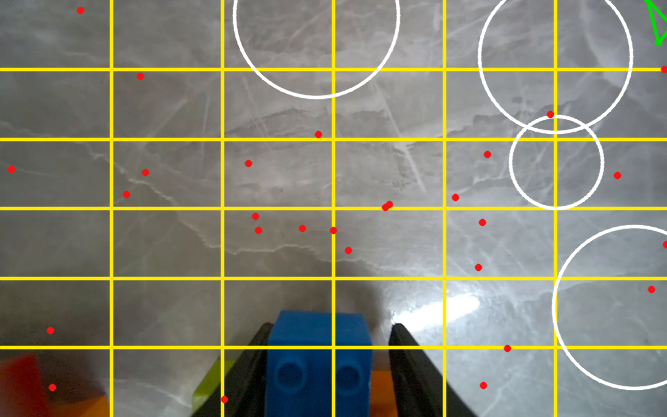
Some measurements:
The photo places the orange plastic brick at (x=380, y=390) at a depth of 0.099 meters.
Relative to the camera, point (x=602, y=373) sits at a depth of 0.110 meters.
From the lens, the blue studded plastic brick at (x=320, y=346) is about 0.070 meters away.
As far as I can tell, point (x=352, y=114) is 0.104 meters from the camera.
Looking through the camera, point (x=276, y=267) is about 0.106 meters away.
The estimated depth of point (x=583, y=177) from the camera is 0.106 meters.
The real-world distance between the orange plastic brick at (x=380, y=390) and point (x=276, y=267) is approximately 0.066 meters.
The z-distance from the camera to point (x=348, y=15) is 0.102 meters.
